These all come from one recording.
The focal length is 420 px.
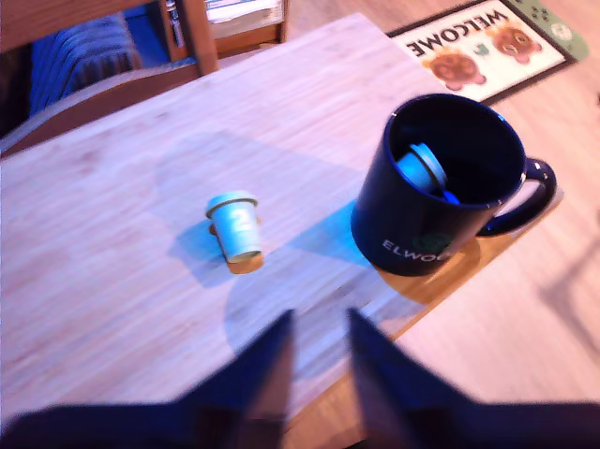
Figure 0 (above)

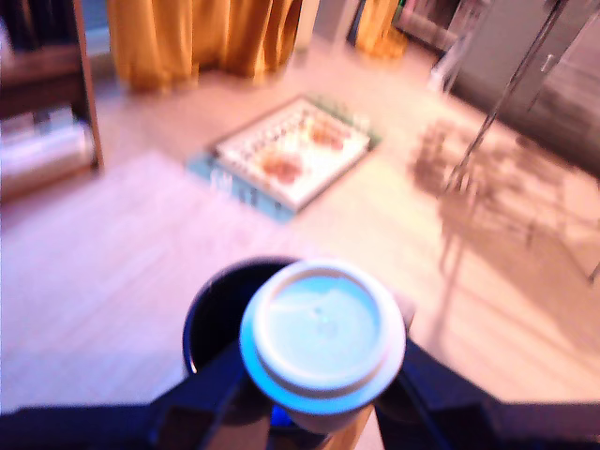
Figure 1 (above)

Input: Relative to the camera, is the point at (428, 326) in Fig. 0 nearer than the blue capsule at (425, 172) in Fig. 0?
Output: no
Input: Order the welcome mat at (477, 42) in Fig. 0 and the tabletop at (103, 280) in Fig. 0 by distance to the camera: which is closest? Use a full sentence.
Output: Between the tabletop at (103, 280) in Fig. 0 and the welcome mat at (477, 42) in Fig. 0, the nearer to the camera turns out to be the tabletop.
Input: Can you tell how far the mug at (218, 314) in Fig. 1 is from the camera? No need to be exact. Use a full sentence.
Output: The distance between the camera and the mug at (218, 314) in Fig. 1 comes out to 20 cm.
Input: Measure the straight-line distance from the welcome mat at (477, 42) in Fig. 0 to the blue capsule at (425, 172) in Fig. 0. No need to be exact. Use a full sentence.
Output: Going straight from the welcome mat at (477, 42) in Fig. 0 to the blue capsule at (425, 172) in Fig. 0 covers 152 cm.
